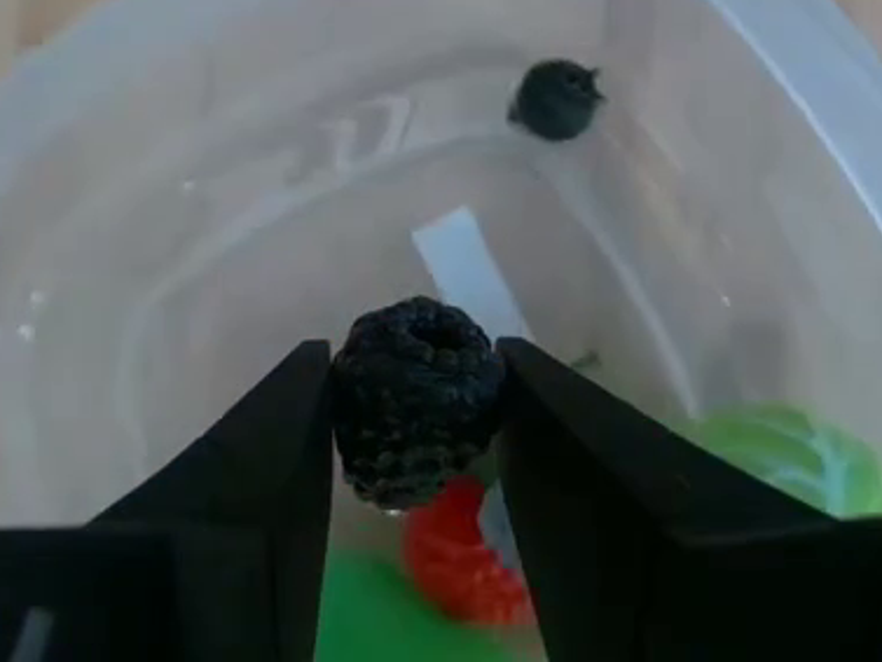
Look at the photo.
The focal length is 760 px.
Quick check: width of the small dark berry at column 555, row 99 (cm)? -> 1.5 centimeters
Which is farther away in this picture, the black bumpy berry at column 410, row 401 or the small dark berry at column 555, row 99? -> The small dark berry
Distance from the black bumpy berry at column 410, row 401 to the small dark berry at column 555, row 99 (cm)? -> 7.6 centimeters
